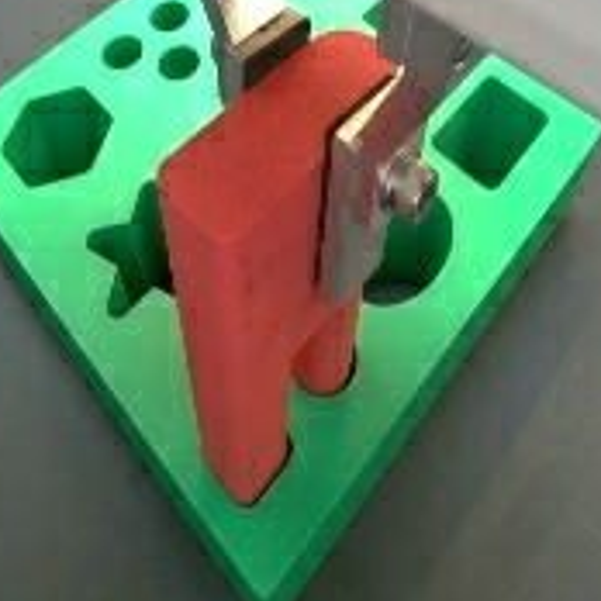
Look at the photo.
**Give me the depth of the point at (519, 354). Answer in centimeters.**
Roughly 26.9 cm from the viewpoint.

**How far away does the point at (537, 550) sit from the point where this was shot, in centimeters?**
Roughly 22.8 cm.

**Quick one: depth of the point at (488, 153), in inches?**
Depth: 12.0 in.

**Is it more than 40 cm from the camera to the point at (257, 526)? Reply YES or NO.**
NO

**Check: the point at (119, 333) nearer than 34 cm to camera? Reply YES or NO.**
YES

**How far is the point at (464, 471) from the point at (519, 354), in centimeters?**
Around 5.7 cm, point to point.

